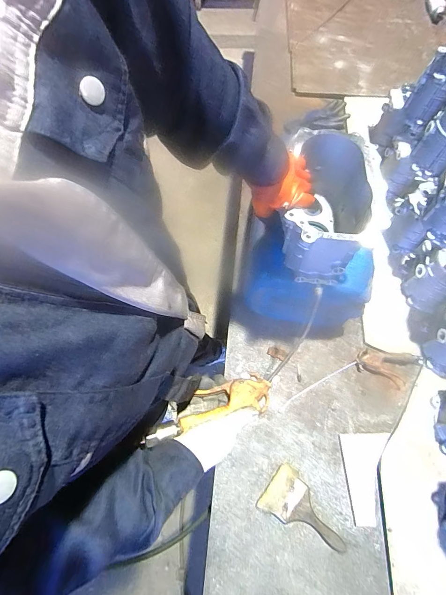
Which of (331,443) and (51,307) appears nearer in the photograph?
(51,307)

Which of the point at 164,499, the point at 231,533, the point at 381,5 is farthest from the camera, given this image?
the point at 381,5

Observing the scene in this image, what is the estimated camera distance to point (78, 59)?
168mm

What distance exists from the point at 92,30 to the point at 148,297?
15.1 centimetres

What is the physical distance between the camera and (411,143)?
90.3 centimetres

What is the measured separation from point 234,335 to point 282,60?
1.16 meters

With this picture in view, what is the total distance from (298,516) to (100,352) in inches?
28.44

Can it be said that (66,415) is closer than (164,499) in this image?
Yes

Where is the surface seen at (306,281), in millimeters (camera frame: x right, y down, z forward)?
(172, -33, 657)

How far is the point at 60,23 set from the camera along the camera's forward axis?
0.15 metres

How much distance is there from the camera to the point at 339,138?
623mm

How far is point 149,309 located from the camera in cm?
22.4

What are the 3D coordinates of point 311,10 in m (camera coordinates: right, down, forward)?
(0.390, -1.268, 1.403)

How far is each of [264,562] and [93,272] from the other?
77.8cm

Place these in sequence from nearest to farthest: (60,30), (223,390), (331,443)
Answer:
1. (60,30)
2. (223,390)
3. (331,443)

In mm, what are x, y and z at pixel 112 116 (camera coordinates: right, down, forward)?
(-68, -111, 195)

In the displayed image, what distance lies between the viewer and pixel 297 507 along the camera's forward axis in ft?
2.33

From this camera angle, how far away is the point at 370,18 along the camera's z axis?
1.36 m

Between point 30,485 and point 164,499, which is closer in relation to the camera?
point 30,485

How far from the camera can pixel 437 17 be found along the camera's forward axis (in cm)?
132.6

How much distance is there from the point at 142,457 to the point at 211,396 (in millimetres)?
128

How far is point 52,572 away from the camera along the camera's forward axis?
0.26m

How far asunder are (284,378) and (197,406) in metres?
0.44
